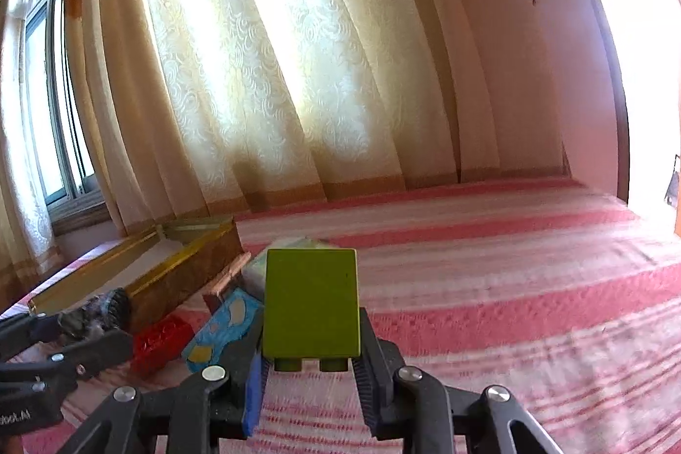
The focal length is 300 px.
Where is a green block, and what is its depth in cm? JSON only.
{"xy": [311, 300], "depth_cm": 9.6}
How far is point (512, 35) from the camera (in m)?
0.347
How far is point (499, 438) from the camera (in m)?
0.047
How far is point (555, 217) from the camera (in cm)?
29.9
